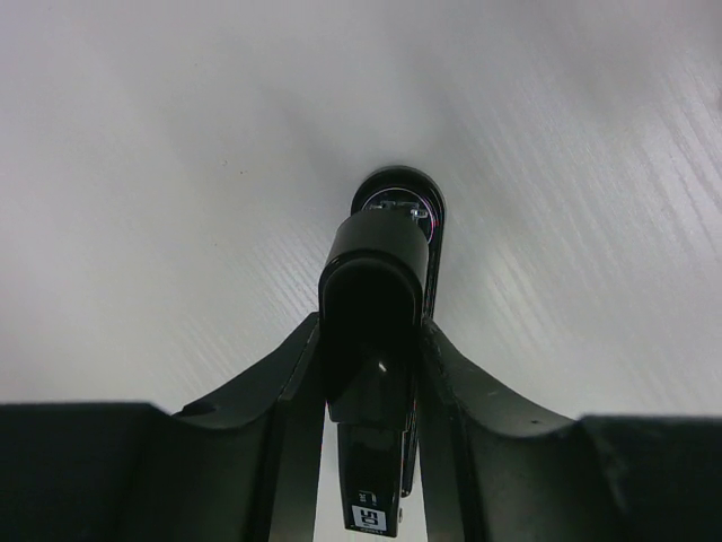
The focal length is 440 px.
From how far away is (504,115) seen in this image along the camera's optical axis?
15.8 cm

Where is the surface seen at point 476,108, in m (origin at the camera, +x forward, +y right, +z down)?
(0.159, 0.040, -0.059)

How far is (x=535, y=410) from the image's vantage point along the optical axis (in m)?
0.074

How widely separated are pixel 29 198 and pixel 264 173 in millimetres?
122

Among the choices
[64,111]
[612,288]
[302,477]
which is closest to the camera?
[302,477]

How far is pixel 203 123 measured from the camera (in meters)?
0.180

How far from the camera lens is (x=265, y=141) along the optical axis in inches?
6.99

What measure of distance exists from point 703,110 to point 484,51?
2.96 inches

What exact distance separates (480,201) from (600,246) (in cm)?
4.8

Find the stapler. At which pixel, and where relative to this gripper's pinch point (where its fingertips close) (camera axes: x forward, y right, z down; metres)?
(379, 265), offset (-0.037, 0.002, -0.021)

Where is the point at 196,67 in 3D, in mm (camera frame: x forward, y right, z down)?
(173, -67, -81)

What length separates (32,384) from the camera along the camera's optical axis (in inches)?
9.71

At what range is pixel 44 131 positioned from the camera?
195 mm

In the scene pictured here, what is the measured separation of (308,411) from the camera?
103mm

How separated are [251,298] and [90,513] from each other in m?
0.173

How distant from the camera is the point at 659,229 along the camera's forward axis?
16.0 centimetres

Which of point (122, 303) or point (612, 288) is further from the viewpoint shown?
point (122, 303)

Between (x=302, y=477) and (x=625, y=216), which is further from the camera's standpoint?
(x=625, y=216)
